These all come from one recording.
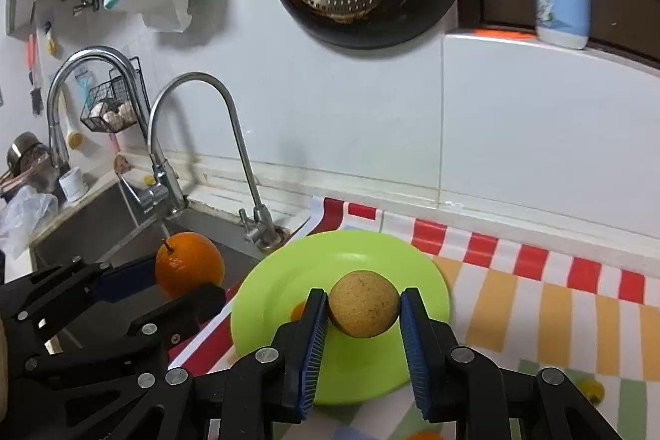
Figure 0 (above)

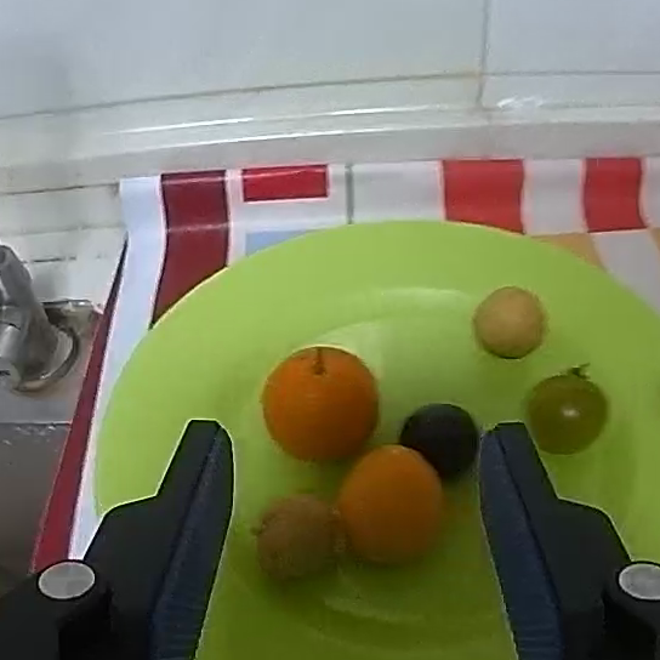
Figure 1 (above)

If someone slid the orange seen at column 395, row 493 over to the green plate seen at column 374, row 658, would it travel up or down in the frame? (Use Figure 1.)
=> Down
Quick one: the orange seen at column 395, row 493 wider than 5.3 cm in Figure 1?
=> No
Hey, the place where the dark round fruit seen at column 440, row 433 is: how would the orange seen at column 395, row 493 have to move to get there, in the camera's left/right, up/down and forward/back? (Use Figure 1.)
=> Right by 1.6 cm, then up by 1.3 cm, then forward by 2.3 cm
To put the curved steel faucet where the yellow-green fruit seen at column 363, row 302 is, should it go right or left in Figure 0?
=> Right
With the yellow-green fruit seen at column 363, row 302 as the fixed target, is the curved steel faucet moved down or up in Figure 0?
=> Down
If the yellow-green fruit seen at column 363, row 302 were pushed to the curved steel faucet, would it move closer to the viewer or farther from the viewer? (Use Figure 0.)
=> Farther
